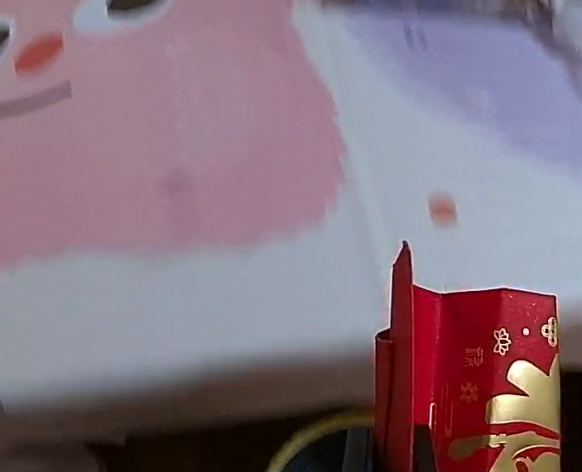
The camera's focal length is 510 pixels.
<question>Find out if the folded red envelope at 488,415 is farther than 0.05 metres from the camera</question>
<answer>yes</answer>
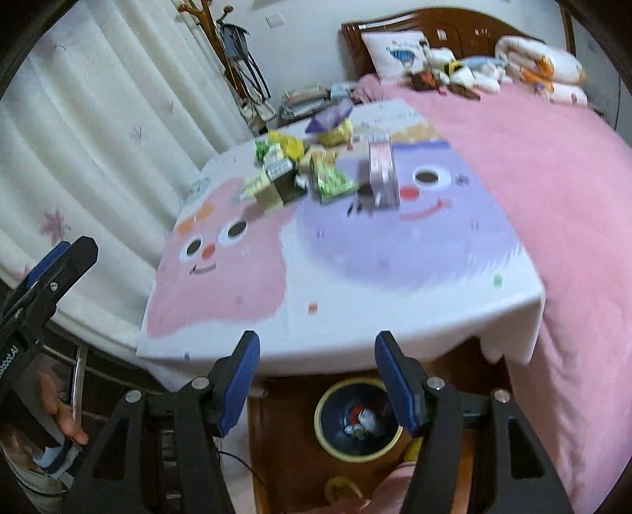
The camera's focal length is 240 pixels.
<question>Find out if pixel 291,83 is farther than 2 metres from the camera</question>
<answer>no</answer>
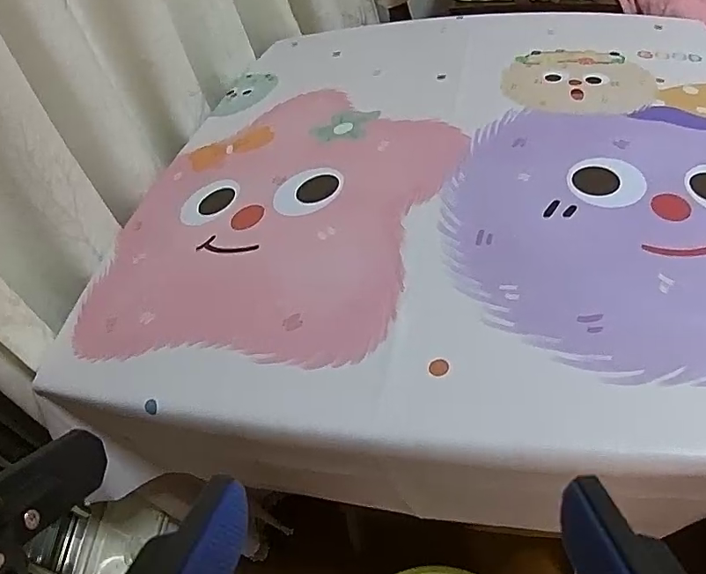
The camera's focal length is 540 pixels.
<question>Find out if pixel 80,161 is farther than 0.24 metres from the camera</question>
<answer>yes</answer>
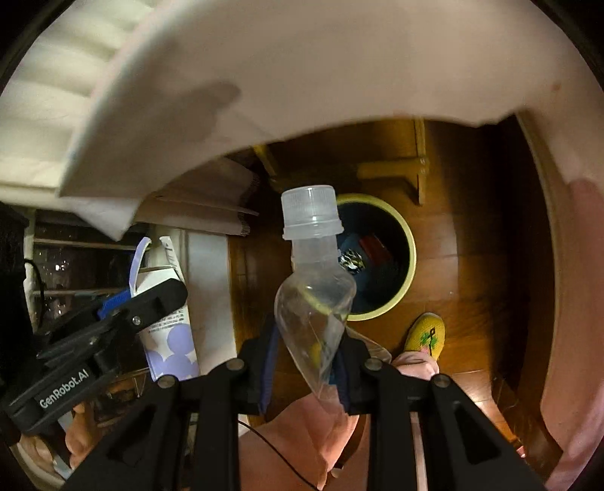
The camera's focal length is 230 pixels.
<question>Find out if pixel 377,171 is farther than 0.4 metres from the camera</question>
<answer>yes</answer>
